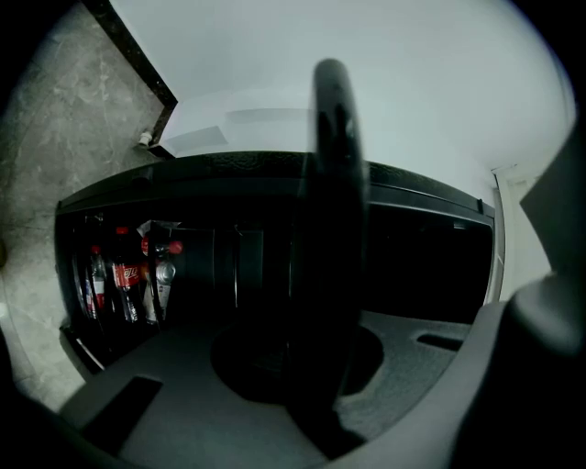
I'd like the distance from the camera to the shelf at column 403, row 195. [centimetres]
9.1 centimetres
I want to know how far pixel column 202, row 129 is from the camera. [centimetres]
41.0 centimetres
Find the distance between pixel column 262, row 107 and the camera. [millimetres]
450 millimetres
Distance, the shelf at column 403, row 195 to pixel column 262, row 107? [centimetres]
65.1 centimetres
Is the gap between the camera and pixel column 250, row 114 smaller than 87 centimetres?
yes
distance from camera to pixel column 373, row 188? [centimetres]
9.5 centimetres
